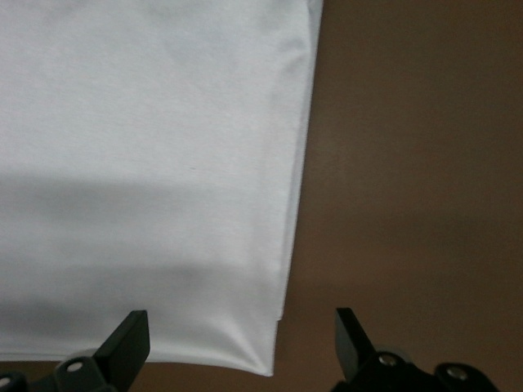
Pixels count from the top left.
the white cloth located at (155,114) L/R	left
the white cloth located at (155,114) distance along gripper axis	3.4 in
